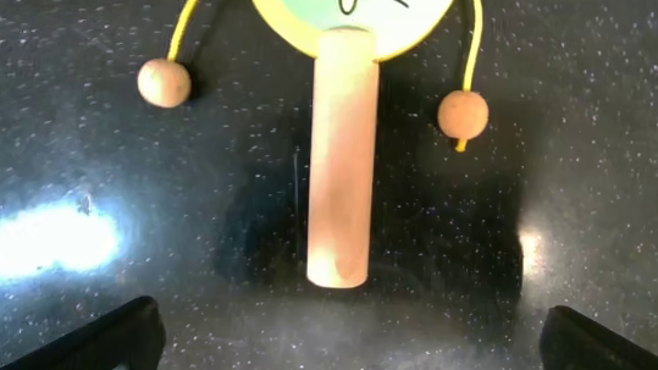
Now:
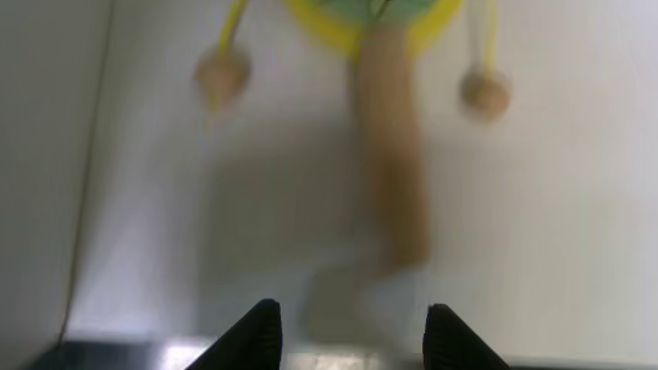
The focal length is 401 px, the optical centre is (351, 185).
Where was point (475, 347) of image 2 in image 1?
on the gripper
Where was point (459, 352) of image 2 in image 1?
on the gripper
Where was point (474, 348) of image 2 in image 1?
on the gripper
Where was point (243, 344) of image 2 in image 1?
on the gripper
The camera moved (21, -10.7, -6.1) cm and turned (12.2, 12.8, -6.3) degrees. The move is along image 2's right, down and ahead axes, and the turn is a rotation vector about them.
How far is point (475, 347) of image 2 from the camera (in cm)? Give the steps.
Match in image 1: it moves with the camera, so can't triangulate
Depth by eye ≈ 7.9 cm
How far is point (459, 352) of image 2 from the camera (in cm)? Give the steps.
Match in image 1: it moves with the camera, so can't triangulate
Depth by eye ≈ 8.0 cm
